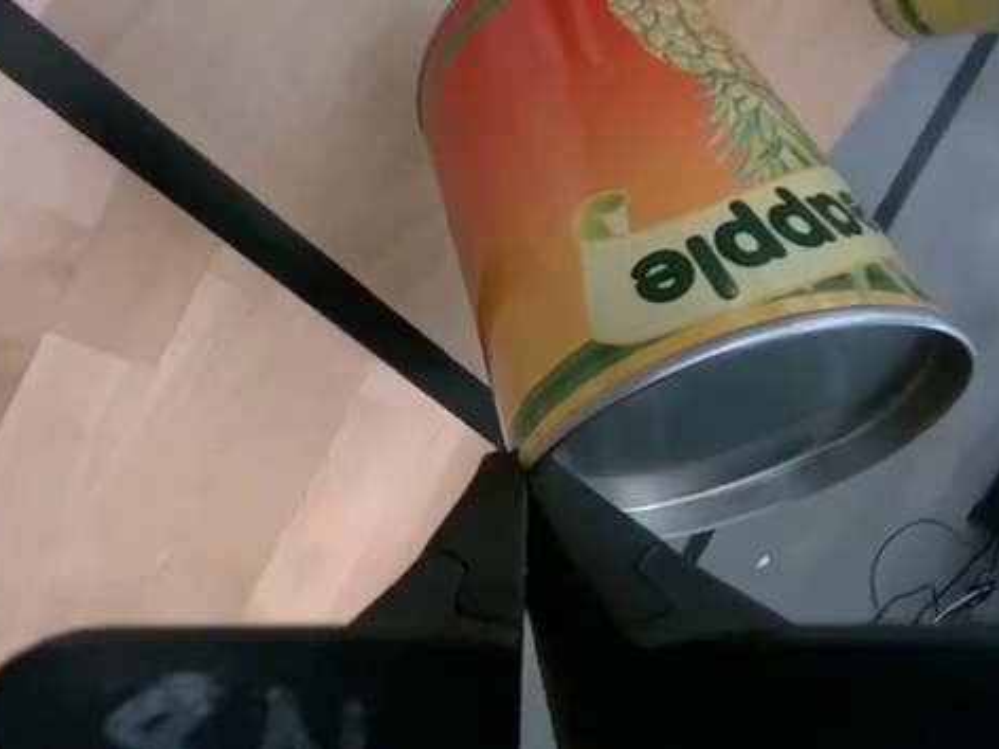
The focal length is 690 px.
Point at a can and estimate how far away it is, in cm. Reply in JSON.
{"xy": [686, 223], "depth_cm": 9.8}
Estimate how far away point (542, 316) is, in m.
0.104
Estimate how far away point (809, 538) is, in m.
1.783
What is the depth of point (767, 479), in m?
0.137
